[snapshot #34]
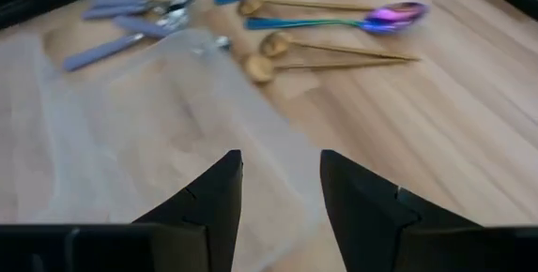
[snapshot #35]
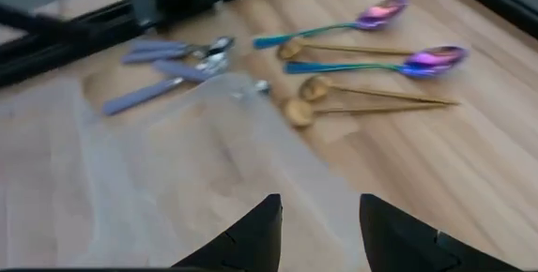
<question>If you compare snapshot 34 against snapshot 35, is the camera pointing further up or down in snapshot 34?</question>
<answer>down</answer>
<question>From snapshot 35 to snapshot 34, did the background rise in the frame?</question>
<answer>yes</answer>
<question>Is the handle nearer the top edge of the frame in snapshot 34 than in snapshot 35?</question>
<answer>yes</answer>
